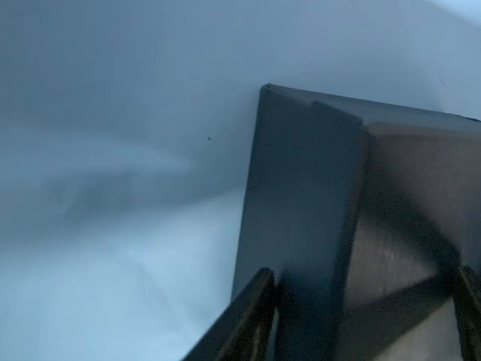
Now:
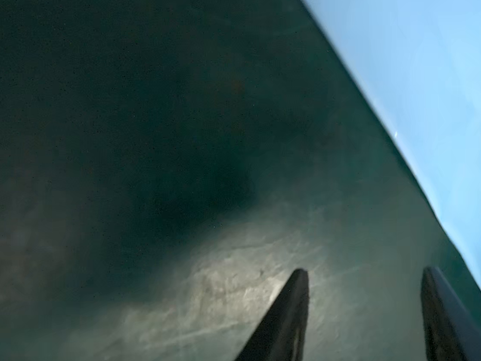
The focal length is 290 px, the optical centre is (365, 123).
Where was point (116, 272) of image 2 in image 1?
out of view
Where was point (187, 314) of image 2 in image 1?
out of view
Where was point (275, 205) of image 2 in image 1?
out of view
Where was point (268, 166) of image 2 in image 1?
out of view
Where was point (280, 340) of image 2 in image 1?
on the gripper
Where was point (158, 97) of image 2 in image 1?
out of view
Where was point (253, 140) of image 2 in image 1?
out of view
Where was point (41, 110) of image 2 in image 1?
out of view
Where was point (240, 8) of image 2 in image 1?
out of view
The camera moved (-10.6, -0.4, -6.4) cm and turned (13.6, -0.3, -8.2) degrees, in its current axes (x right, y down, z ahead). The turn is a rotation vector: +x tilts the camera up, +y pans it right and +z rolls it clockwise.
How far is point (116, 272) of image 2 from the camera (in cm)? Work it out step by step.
Same point in image 1: out of view, so can't triangulate
Depth by eye ~ 9.0 cm
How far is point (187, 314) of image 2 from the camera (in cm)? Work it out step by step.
Same point in image 1: out of view, so can't triangulate
Depth by eye ~ 10.3 cm
